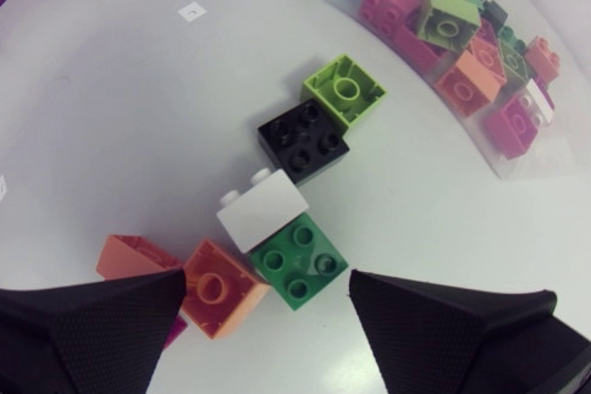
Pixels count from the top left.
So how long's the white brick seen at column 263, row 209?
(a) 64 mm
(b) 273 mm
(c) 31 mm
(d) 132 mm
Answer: (c) 31 mm
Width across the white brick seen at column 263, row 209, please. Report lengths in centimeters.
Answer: 1.9 cm
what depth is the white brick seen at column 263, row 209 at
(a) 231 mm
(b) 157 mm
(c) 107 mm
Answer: (c) 107 mm
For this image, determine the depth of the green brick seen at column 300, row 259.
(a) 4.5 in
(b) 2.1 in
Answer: (a) 4.5 in
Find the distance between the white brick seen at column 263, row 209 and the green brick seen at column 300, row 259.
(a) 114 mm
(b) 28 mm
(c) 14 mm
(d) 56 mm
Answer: (b) 28 mm
